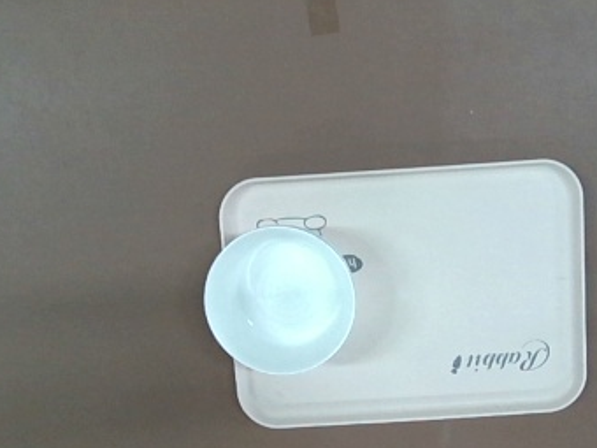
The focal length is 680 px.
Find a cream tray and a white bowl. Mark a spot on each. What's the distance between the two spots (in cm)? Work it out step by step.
Cream tray: pixel (476, 281), depth ≈ 58.5 cm
White bowl: pixel (278, 303), depth ≈ 57.5 cm
Offset across the image ≈ 17.0 cm
Depth offset = 58.5 - 57.5 = 1.0 cm
Total distance = √(offset across the image² + depth offset²) = √(17.0² + 1.0²) = 17.0 cm
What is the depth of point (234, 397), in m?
0.60
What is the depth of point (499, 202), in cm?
57.4
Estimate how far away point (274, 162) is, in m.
0.57
